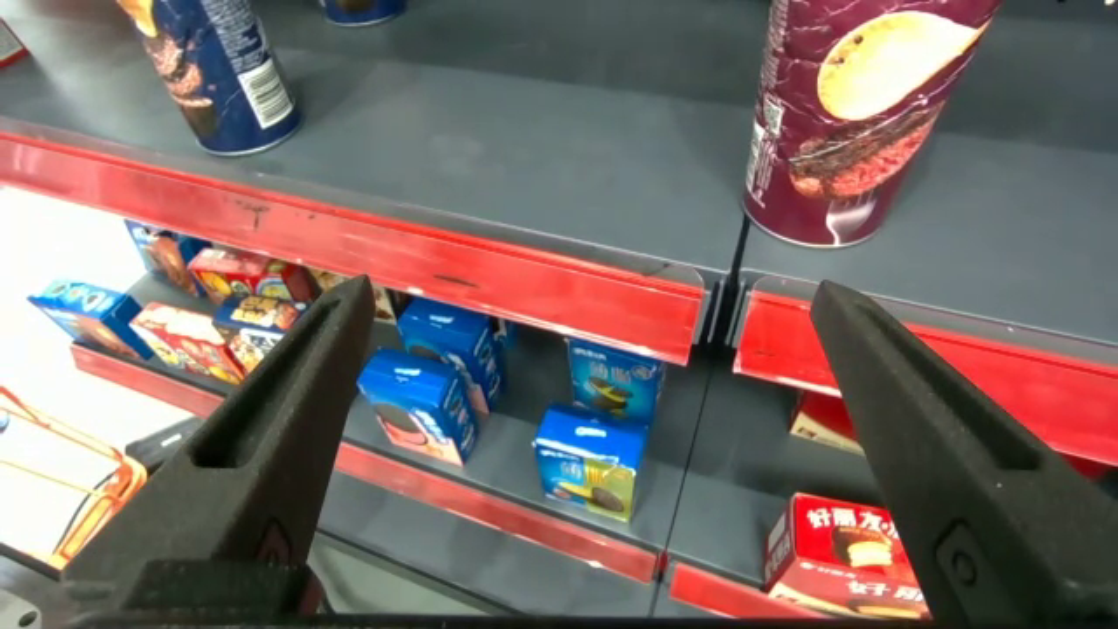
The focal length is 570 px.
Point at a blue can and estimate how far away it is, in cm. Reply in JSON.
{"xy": [203, 34], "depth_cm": 30.3}
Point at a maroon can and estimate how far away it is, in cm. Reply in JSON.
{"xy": [867, 58], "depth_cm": 19.6}
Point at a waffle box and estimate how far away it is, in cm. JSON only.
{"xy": [91, 311], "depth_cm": 70.8}
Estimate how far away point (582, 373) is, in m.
0.60
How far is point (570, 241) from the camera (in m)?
0.28
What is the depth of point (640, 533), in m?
0.59
